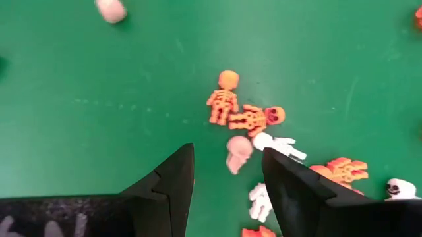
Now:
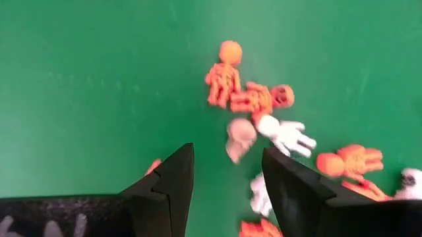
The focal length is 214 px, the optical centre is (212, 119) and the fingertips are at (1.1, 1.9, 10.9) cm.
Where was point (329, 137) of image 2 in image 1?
[318, 151]
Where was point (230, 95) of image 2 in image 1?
[229, 116]
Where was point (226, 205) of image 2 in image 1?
[227, 213]
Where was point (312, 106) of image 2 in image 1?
[302, 124]
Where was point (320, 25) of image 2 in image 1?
[307, 52]
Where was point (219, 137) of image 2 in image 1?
[219, 153]
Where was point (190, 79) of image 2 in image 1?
[194, 103]
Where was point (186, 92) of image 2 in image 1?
[191, 114]
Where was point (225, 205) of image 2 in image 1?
[225, 214]
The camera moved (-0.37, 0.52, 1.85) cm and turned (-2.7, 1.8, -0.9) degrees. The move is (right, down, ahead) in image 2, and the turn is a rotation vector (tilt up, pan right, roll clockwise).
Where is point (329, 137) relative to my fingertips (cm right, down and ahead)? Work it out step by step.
Same point in image 1: (318, 151)
Lens distortion: small
With the camera's turn undone = (318, 151) rotated by (2.7, -1.8, 0.9) degrees = (309, 142)
Parallax in x = 309 - 329 = -20 px
Pixels from centre = 309 - 212 = 97 px
Depth = (focal length * move right - pixels from centre * move ahead) / parallax = (214 * (-0.37) - 97 * 1.85) / (-20) = (-79.18 - 179.45) / (-20) = -258.63 / (-20) = 12.9 cm
Right of the camera = (x - centre x) * depth / focal length = (329 - 212) * 12.9 / 214 = 7.1 cm
Down from the camera = (y - centre y) * depth / focal length = (137 - 119) * 12.9 / 214 = 1.1 cm
Offset = (right, down, depth) - fingertips = (7.1, 1.1, 12.9) - (1.1, 1.9, 10.9) = (6.0, -0.8, 2.0) cm
Would closing now pinch that exact spot? no
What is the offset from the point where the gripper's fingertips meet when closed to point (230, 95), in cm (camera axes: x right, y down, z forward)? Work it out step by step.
Same point in image 1: (229, 116)
Lens distortion: small
With the camera's turn undone = (229, 116) rotated by (2.7, -1.8, 0.9) degrees = (222, 106)
Parallax in y = 106 - 95 = 11 px
Pixels from centre = 106 - 119 = -13 px
Depth = (focal length * move down - pixels from centre * move ahead) / parallax = (214 * 0.52 - (-13) * 1.85) / 11 = (111.28 - (-24.05)) / 11 = 135.33 / 11 = 12.3 cm
Right of the camera = (x - centre x) * depth / focal length = (230 - 212) * 12.3 / 214 = 1.0 cm
Down from the camera = (y - centre y) * depth / focal length = (95 - 119) * 12.3 / 214 = -1.4 cm
Offset = (right, down, depth) - fingertips = (1.0, -1.4, 12.3) - (1.1, 1.9, 10.9) = (-0.1, -3.3, 1.4) cm
Would closing now pinch that exact spot? no
